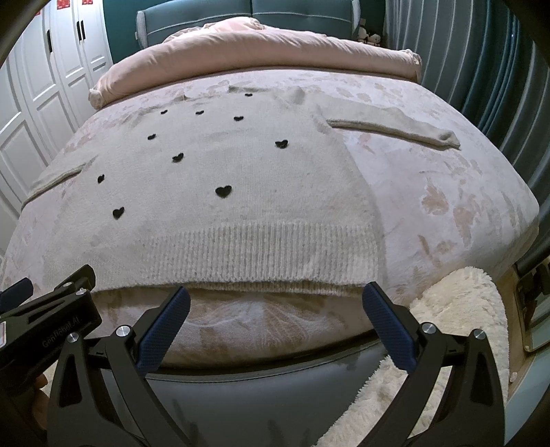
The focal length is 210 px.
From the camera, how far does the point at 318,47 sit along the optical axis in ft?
2.141

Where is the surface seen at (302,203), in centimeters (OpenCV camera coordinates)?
(3.1, -2.5, 24.3)

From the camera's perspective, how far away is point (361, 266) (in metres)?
0.195

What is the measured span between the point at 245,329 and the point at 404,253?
184 mm

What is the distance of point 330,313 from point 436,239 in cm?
17.0

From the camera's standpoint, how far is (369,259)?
200mm

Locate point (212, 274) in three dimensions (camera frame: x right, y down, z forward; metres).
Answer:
(-0.060, 0.048, 0.191)

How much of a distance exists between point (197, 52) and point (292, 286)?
0.908 metres

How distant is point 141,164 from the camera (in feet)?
0.996

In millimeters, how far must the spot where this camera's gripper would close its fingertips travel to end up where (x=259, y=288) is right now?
63

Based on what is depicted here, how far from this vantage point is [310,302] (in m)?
0.183

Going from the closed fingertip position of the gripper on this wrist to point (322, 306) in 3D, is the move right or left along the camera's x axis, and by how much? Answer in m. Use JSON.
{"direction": "right", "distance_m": 0.042}

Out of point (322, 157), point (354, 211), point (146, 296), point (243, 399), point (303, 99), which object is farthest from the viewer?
point (303, 99)

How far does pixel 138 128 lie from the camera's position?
0.398 metres

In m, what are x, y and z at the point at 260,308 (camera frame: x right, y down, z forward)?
(-0.014, 0.074, 0.178)

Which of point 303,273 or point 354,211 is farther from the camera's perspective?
point 354,211

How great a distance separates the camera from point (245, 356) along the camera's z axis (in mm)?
165

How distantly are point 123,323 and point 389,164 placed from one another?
41.8 cm

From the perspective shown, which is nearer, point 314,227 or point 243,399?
point 243,399

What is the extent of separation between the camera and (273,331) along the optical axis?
170 mm

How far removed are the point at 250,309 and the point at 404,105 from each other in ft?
2.375

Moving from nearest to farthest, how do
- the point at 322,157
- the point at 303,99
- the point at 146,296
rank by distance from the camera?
the point at 146,296 → the point at 322,157 → the point at 303,99

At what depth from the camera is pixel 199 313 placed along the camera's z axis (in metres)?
0.173

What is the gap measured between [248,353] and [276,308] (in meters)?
0.051

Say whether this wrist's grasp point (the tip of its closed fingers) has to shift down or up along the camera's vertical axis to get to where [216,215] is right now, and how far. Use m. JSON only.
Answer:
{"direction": "up", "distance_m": 0.047}

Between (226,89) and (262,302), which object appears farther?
(226,89)

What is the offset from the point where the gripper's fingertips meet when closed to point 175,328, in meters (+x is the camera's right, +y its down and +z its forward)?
(-0.050, 0.014, -0.044)
